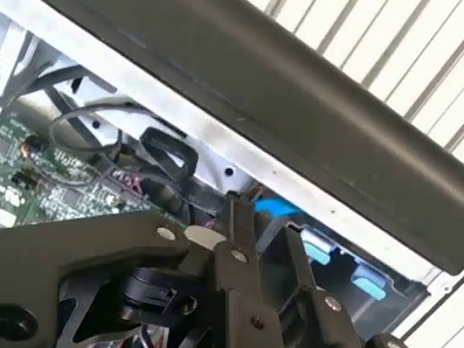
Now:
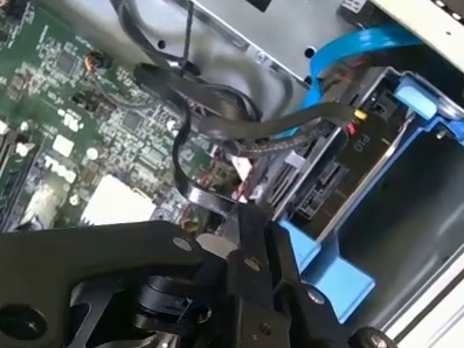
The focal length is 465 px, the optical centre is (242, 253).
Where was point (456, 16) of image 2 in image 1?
[339, 199]
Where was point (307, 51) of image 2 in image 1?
[228, 170]
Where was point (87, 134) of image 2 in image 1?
[28, 209]
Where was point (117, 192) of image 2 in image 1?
hidden
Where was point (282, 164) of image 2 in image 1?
hidden
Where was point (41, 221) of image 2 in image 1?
out of view
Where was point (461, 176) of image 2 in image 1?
hidden
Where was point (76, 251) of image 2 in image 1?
on the gripper
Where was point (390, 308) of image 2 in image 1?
out of view
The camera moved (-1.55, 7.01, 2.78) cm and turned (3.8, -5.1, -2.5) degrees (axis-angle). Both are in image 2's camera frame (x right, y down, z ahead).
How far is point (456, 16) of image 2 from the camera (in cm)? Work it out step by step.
Match in image 1: (339, 199)
Lens distortion: small
Corrected for the turn = (339, 199) rotated by (-3.8, 5.1, 2.5) degrees = (384, 234)
Shift in y = 234 − 16 = 218 px
Pixels from centre = 234 − 253 = -19 px
Depth = (focal length × move down − pixels from centre × move ahead) ÷ shift = (465 × 7.01 − (-19) × 2.78) ÷ 218 = (3259.65 − (-52.82)) ÷ 218 = 3312.47 ÷ 218 = 15.2 cm
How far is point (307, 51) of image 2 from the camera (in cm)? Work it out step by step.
Match in image 1: (228, 170)
Lens distortion: small
Corrected for the turn = (228, 170) rotated by (-3.8, 5.1, 2.5) degrees = (272, 202)
Shift in y = 202 − 51 = 151 px
Pixels from centre = 202 − 253 = -51 px
Depth = (focal length × move down − pixels from centre × move ahead) ÷ shift = (465 × 7.01 − (-51) × 2.78) ÷ 151 = (3259.65 − (-141.78)) ÷ 151 = 3401.43 ÷ 151 = 22.5 cm
